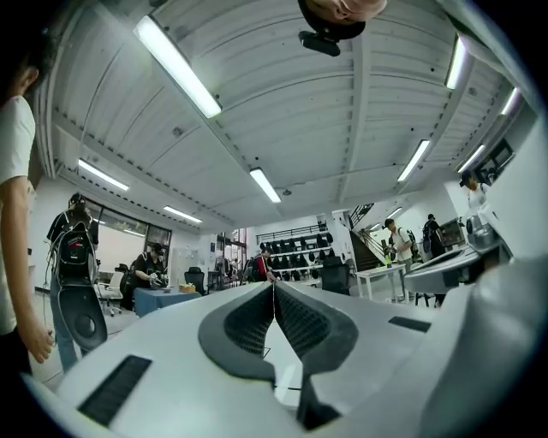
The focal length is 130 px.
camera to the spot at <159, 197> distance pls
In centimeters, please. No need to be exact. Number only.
280
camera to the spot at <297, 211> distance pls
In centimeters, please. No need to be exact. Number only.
435
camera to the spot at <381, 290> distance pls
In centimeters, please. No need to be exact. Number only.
278
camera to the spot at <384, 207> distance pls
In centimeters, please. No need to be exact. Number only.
443
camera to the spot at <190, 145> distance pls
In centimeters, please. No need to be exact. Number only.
172
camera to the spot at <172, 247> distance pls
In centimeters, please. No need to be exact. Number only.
395
